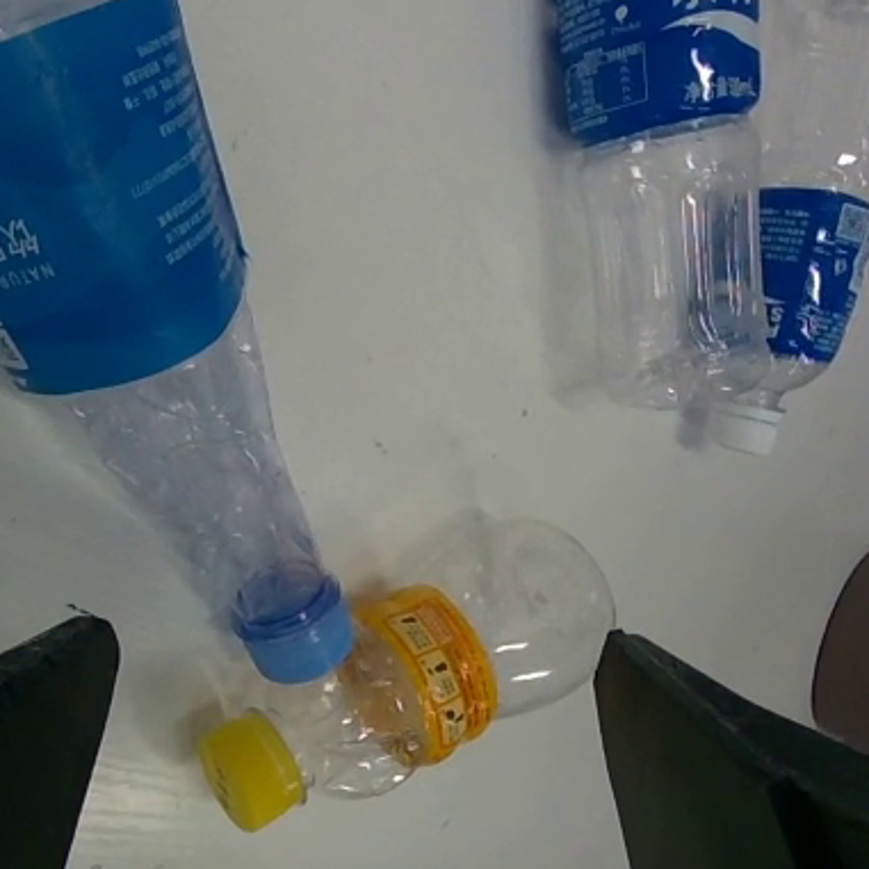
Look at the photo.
The blue-labelled bottle at pixel (658, 62) doesn't move. Which way, right or left, does the label at pixel (51, 165) need to travel in the image to reach it? -> Right
depth check: moving the blue-labelled bottle at pixel (658, 62) to the label at pixel (51, 165), does it go closer to the camera or farther from it? -> Closer
